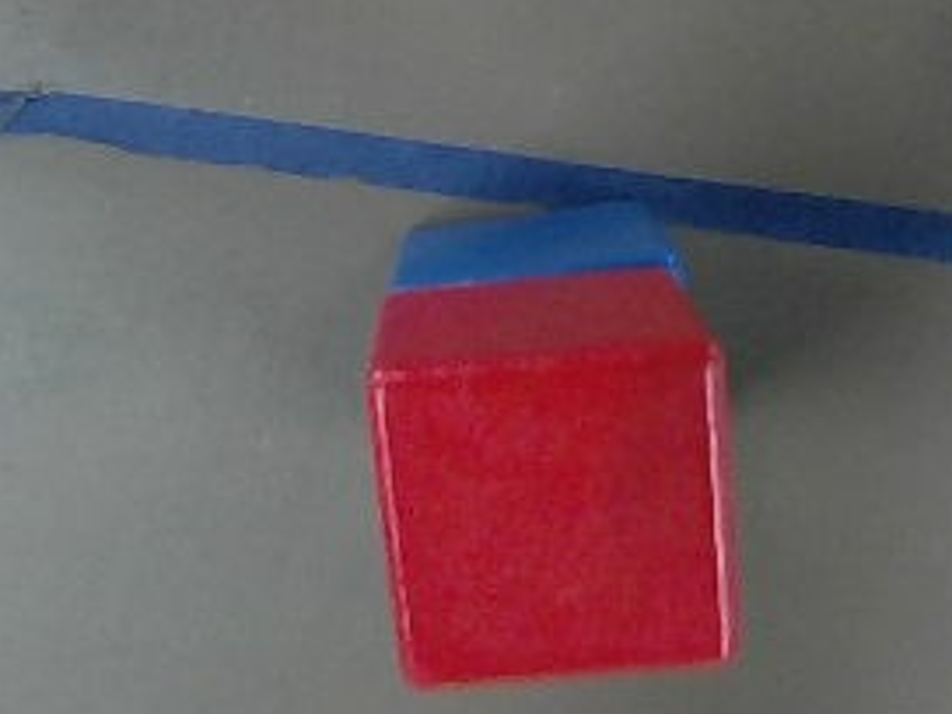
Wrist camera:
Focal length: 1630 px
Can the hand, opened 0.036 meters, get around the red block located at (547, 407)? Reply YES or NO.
NO
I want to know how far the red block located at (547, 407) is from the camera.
roughly 0.225 meters
